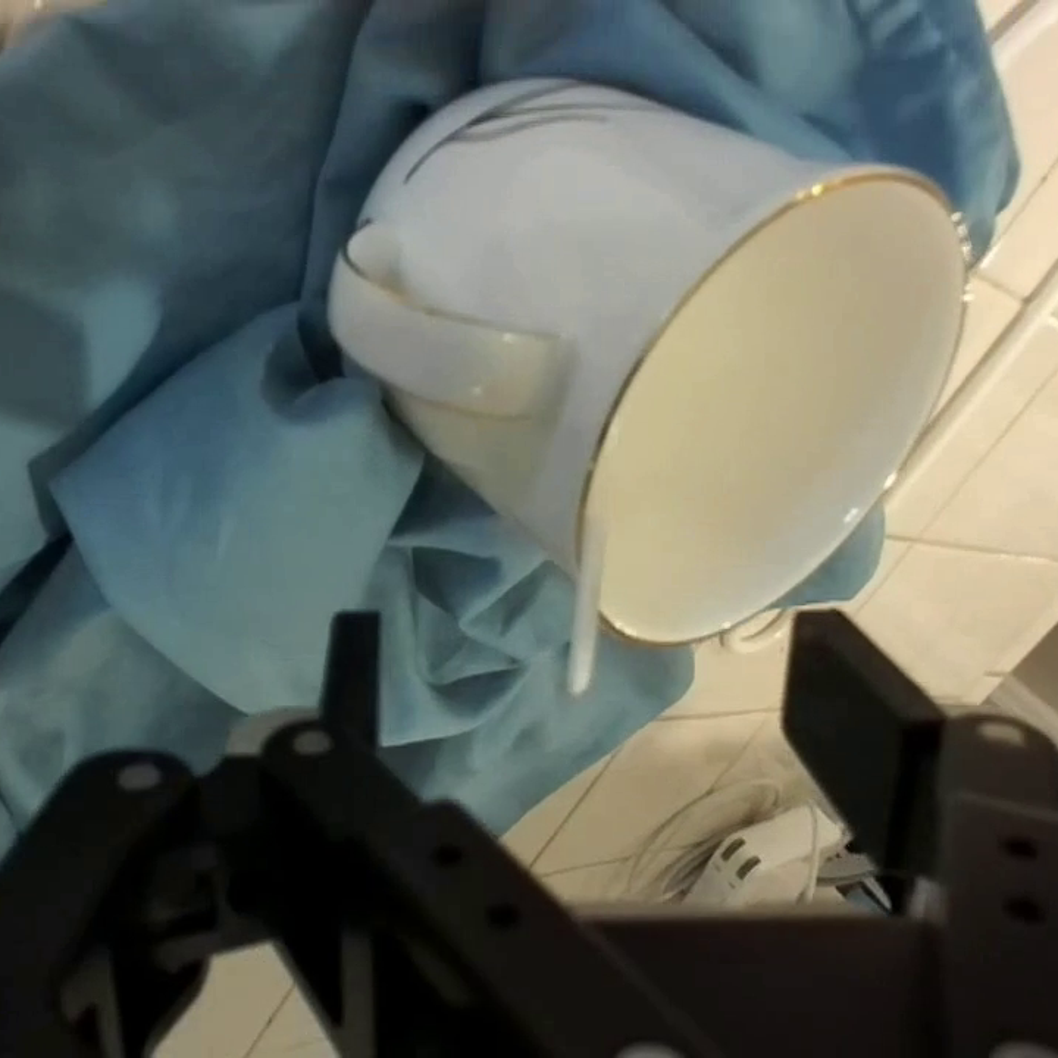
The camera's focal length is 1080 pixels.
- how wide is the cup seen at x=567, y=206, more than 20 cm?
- nope
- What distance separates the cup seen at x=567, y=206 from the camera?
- 17.5 cm
